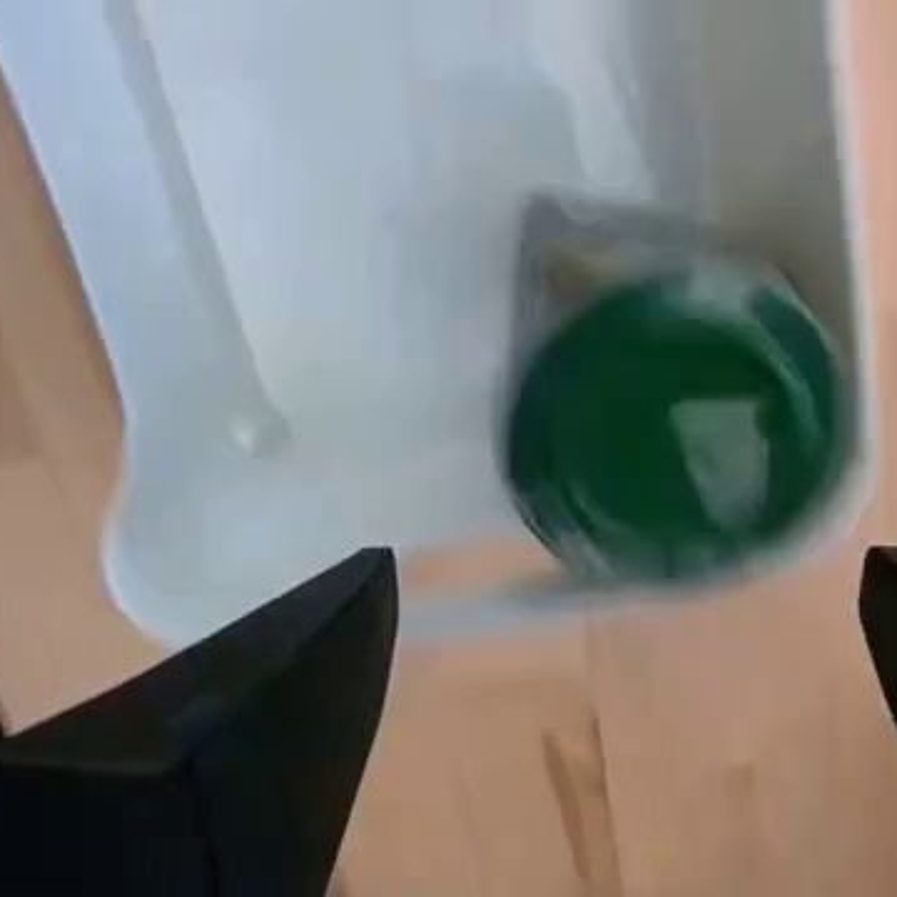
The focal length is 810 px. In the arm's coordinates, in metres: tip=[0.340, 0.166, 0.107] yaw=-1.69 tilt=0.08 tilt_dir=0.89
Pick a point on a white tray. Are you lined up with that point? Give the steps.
White tray: at (297, 148)
Where the gripper would land: (629, 387)
Offset right in the picture ≈ -0.080 m
Offset up in the picture ≈ 0.059 m
Picture right, in the arm's axes = (cos(yaw), sin(yaw)) = (cos(-1.69), sin(-1.69)) = (-0.119, -0.993)
Picture up, in the arm's axes = (-sin(yaw), cos(yaw)) = (0.993, -0.119)
Move = offset right * picture right + offset up * picture up = -0.080 * (-0.119, -0.993) + 0.059 * (0.993, -0.119) = (0.068, 0.072) m
New position = tip + move = (0.340, 0.166) + (0.068, 0.072) = (0.408, 0.238) m
Distance to move = sqrt(0.068^2 + 0.072^2) = 0.099 m
Lined up (within 0.02 m)? 0.099 >= 0.02, so no
